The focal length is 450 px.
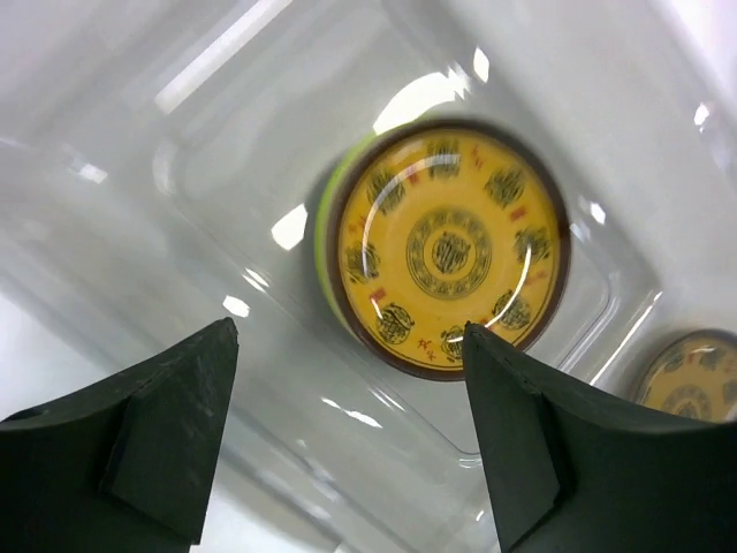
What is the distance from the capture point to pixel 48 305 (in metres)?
0.249

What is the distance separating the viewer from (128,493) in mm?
80

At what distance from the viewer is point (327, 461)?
0.298m

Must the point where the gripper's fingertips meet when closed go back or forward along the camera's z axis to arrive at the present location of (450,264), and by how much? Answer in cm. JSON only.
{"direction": "forward", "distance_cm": 11.6}

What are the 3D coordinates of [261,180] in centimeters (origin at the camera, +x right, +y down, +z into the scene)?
(-6.7, -5.9, 27.4)

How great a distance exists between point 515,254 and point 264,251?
0.153m

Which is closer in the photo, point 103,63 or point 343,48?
point 103,63

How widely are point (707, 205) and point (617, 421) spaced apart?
39.1 cm

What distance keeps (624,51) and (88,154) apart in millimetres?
371

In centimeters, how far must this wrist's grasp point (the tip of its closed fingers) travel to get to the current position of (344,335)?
14.7

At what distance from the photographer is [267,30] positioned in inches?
10.53

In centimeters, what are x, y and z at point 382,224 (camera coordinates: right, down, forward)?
(0.6, -2.9, 25.1)

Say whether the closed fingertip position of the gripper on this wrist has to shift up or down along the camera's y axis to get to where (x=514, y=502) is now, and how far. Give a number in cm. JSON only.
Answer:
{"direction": "down", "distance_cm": 3.1}

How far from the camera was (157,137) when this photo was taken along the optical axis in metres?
0.256

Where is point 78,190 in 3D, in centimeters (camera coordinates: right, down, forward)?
(-16.3, -4.8, 24.8)

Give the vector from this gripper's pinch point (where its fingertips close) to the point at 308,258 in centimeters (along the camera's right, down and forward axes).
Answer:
(-3.4, -3.0, 13.5)

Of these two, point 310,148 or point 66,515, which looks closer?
point 66,515

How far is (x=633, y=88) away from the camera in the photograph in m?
0.339

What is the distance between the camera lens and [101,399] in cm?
8.3

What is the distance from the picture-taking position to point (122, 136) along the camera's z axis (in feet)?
0.826

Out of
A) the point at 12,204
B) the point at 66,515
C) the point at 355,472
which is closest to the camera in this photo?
the point at 66,515

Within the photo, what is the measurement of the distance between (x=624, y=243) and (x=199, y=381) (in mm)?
339

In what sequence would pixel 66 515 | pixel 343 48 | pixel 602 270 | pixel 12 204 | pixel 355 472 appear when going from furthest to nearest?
pixel 602 270
pixel 355 472
pixel 343 48
pixel 12 204
pixel 66 515

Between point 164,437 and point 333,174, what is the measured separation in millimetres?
209

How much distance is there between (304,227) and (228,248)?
4.8cm

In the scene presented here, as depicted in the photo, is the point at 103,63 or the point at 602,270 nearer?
the point at 103,63

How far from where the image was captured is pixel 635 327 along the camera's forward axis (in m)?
0.356
